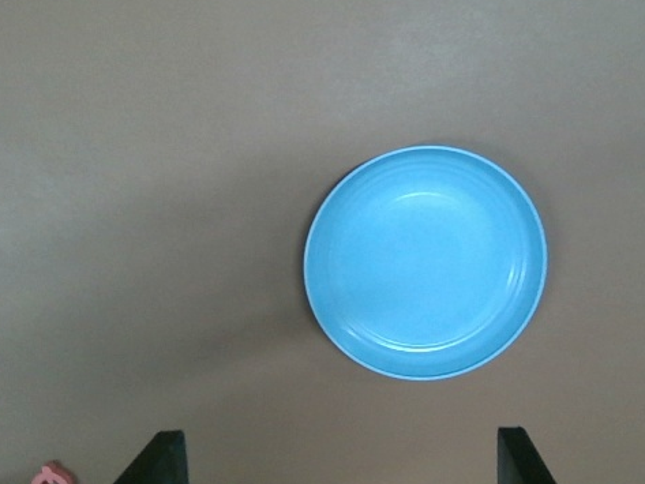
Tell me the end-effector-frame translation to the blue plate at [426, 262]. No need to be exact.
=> Right: 54 mm, up: 11 mm, forward: 285 mm.
